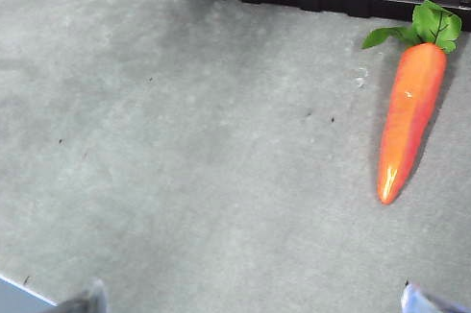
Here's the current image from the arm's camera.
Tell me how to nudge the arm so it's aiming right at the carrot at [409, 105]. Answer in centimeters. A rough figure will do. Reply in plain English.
Relative to where the gripper currently aims, the carrot at [409, 105] lies 12 cm right and 3 cm up.
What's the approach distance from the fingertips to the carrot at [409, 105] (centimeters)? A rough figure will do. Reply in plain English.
For the fingertips to be even with the carrot at [409, 105], the arm must advance 25 cm.
